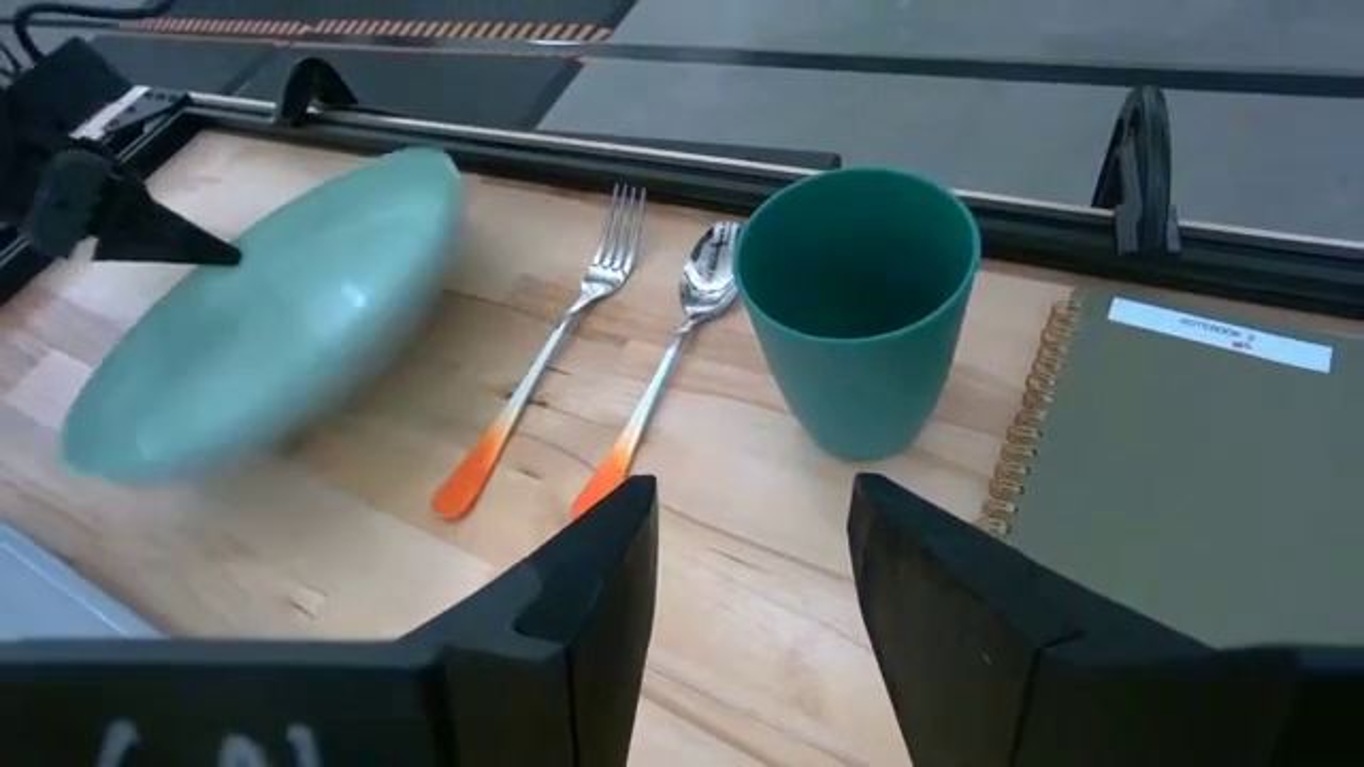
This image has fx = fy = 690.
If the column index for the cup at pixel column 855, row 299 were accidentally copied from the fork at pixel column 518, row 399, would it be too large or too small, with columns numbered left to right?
too small
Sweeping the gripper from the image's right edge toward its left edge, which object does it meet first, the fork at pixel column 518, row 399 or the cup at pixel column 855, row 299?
the cup
